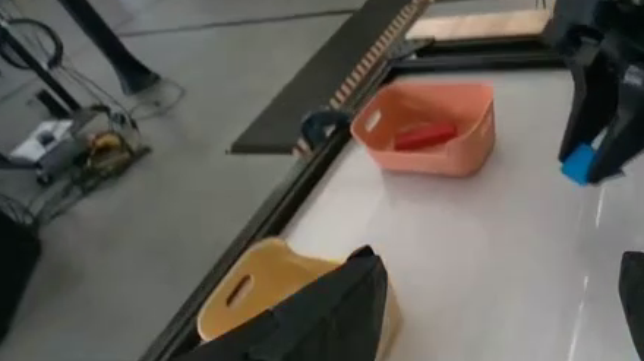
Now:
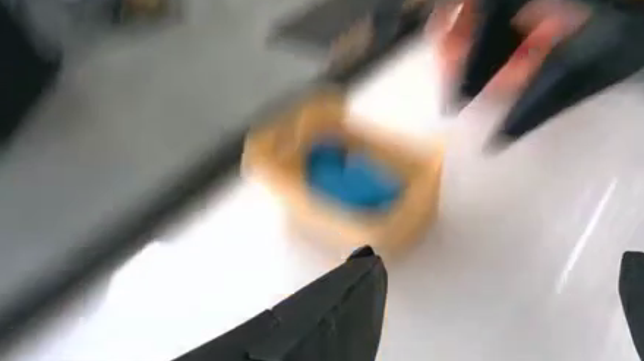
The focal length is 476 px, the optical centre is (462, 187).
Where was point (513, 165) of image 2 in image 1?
[465, 251]
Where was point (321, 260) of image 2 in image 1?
out of view
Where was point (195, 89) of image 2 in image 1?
[176, 231]
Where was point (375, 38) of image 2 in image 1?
[311, 158]
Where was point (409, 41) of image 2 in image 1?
[343, 151]
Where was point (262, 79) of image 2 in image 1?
[237, 201]
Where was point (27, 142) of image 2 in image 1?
[23, 334]
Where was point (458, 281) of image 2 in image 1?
out of view
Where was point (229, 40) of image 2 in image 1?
[197, 173]
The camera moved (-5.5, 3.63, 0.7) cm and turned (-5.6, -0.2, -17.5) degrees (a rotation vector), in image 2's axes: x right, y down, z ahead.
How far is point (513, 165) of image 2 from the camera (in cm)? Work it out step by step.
Match in image 1: (465, 251)
Lens distortion: small
Without the rotation = (465, 251) rotated by (5.6, 0.2, 17.5) degrees = (454, 203)
Shift in x = 454 − 513 = -59 px
Pixels from centre = 454 − 462 = -8 px
Depth = (focal length × move right − pixels from centre × move ahead) / shift = (476 × (-5.5) − (-8) × 0.7) / (-59) = (-2618 − (-5.6)) / (-59) = -2612.4 / (-59) = 44.3 cm
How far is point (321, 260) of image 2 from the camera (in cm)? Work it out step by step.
Match in image 1: out of view, so can't triangulate
Estimated depth ≈ 38.5 cm
